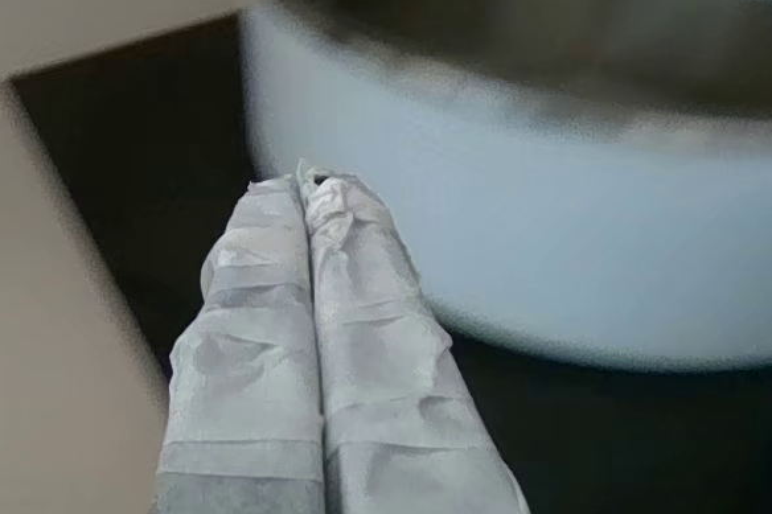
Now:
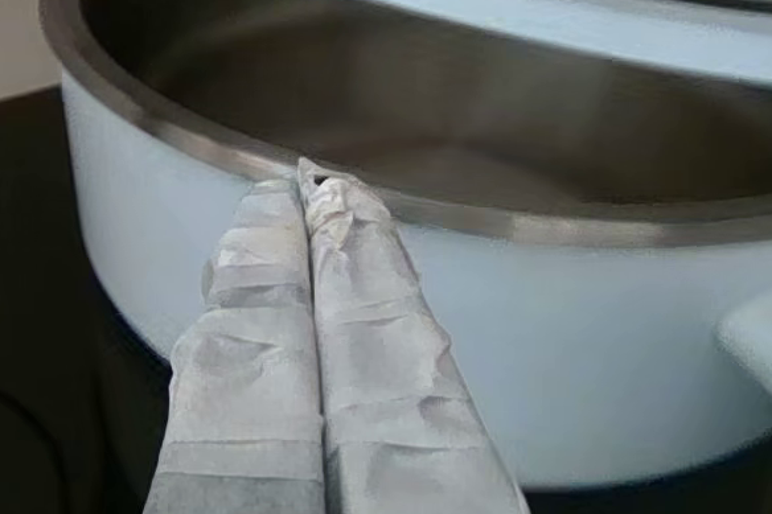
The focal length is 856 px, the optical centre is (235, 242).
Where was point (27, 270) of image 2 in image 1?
[202, 179]
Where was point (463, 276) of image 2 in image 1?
[603, 176]
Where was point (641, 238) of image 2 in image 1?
[764, 143]
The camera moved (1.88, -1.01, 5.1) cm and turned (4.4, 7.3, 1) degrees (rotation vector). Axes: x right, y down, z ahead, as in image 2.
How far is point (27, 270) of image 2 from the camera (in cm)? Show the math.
Same point in image 1: (202, 179)
Lens distortion: small
Corrected for the turn = (202, 179) rotated by (-4.4, -7.3, -1) degrees = (91, 246)
Parallax in x = 91 − 27 = 64 px
Pixels from centre = 91 − 235 = -144 px
Depth = (focal length × move right − pixels from centre × move ahead) / parallax = (856 × 1.88 − (-144) × 5.1) / 64 = (1609.28 − (-734.4)) / 64 = 2343.68 / 64 = 36.6 cm
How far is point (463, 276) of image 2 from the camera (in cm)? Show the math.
Same point in image 1: (603, 176)
Lens distortion: small
Corrected for the turn = (603, 176) rotated by (-4.4, -7.3, -1) degrees = (478, 238)
Parallax in y = 238 − 276 = -38 px
Pixels from centre = 238 − 242 = -4 px
Depth = (focal length × move down − pixels from centre × move ahead) / parallax = (856 × (-1.01) − (-4) × 5.1) / (-38) = (-864.56 − (-20.4)) / (-38) = -844.16 / (-38) = 22.2 cm
